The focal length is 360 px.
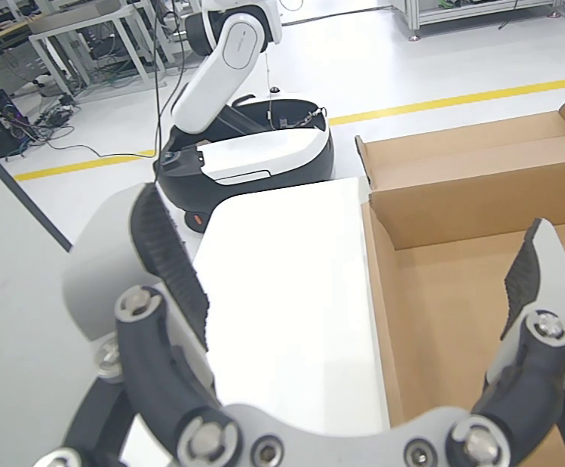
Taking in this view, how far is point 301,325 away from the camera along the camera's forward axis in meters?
0.338

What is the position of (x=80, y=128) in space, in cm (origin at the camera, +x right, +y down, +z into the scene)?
(-152.1, -79.6, 287.9)

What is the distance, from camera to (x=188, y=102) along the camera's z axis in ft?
4.329

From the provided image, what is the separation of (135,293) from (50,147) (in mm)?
3215

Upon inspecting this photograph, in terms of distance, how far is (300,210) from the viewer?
44.3 cm

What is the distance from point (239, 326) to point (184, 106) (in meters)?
1.160

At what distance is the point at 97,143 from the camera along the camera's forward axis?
2600mm

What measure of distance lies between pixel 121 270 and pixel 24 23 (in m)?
4.025

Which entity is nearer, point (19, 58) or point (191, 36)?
point (191, 36)

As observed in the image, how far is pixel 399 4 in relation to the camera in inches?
105.17

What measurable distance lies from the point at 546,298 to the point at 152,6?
12.740 ft

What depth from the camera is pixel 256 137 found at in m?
1.404

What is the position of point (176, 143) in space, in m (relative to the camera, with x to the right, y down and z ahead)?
(-0.418, -0.360, 1.486)

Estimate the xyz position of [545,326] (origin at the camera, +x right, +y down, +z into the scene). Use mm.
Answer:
(58, 21, 73)

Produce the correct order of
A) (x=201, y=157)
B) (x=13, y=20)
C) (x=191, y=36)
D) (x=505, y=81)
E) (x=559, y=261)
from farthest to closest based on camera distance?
(x=13, y=20), (x=505, y=81), (x=201, y=157), (x=191, y=36), (x=559, y=261)

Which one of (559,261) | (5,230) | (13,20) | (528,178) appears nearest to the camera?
(559,261)

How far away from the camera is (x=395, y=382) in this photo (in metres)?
0.200

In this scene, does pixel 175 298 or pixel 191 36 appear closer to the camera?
pixel 175 298

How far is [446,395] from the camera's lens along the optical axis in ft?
0.800

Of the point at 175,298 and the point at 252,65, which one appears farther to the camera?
the point at 252,65

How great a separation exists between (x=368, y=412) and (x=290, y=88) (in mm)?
2473

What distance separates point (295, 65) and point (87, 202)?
172.9 cm

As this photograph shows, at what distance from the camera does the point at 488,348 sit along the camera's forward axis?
0.254 m
